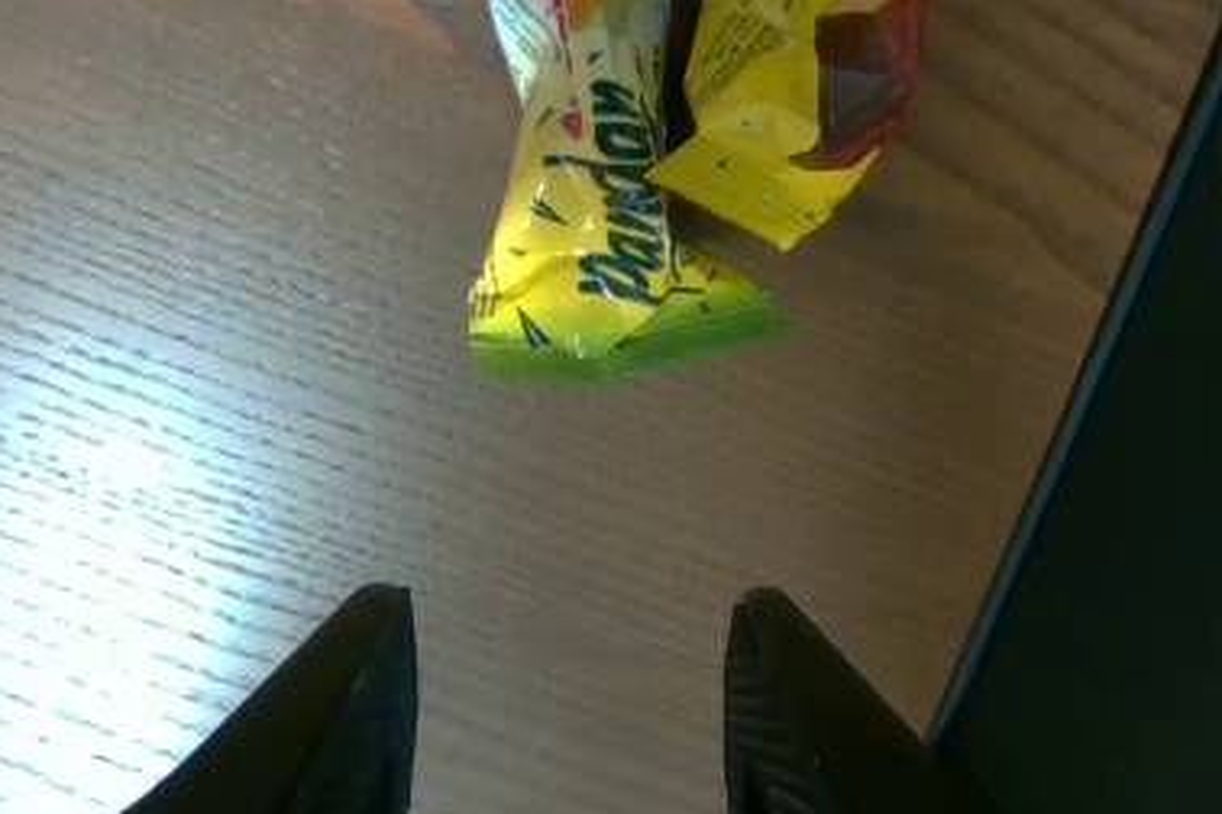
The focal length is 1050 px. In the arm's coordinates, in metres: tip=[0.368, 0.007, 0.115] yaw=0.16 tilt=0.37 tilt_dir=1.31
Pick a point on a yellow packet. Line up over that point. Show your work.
Yellow packet: pixel (803, 69)
Spot straight below the gripper: (463, 357)
Offset right in the image ~ 0.056 m
Offset up in the image ~ 0.058 m
Image right, in the arm's axes = (cos(yaw), sin(yaw)) = (cos(0.16), sin(0.16)) = (0.987, 0.159)
Image up, in the arm's axes = (-sin(yaw), cos(yaw)) = (-0.159, 0.987)
Move = offset right * image right + offset up * image up = 0.056 * (0.987, 0.159) + 0.058 * (-0.159, 0.987) = (0.046, 0.066) m
New position = tip + move = (0.368, 0.007) + (0.046, 0.066) = (0.414, 0.073) m
Distance to move = sqrt(0.046**2 + 0.066**2) = 0.080 m
Lined up to begin with (within 0.02 m)? 0.080 >= 0.02, so no
